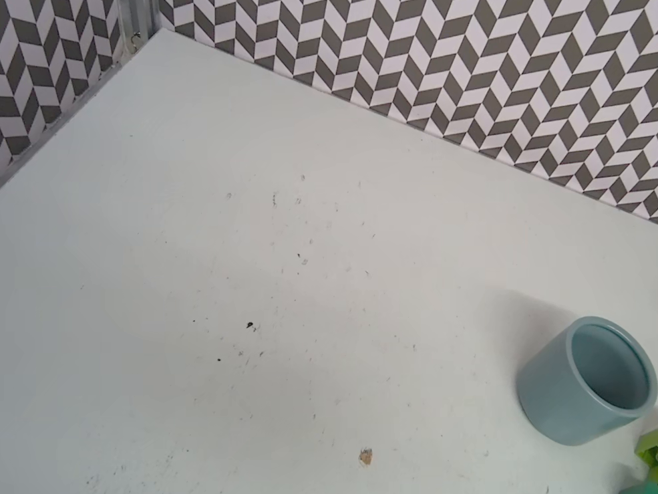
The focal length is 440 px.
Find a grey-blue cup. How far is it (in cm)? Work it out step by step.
Position in the image: (574, 395)
Edges: (535, 426), (639, 344)
Apparent size = sqrt((639 - 535)**2 + (426 - 344)**2) = 132 px
Actual size ~ 10.0 cm
Distance = focal length * actual size / apparent size = 440 * 10.0 / 132 = 33.3 cm
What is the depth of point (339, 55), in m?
0.533
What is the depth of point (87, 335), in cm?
31.9
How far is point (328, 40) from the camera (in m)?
0.523
